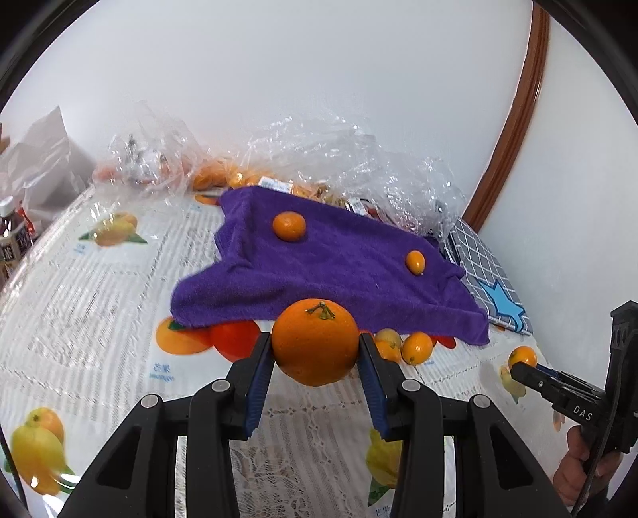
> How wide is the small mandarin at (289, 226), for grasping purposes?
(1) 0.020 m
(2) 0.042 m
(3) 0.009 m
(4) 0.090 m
2
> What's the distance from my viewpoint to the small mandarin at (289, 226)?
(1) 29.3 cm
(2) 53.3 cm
1
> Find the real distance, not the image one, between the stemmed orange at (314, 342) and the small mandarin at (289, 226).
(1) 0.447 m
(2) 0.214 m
2
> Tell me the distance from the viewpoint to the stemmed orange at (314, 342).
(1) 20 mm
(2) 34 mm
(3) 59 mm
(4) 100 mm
4
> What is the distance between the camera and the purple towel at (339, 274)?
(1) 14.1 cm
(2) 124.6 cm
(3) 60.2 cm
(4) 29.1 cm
4
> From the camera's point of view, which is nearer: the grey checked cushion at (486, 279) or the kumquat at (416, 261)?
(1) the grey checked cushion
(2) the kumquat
2
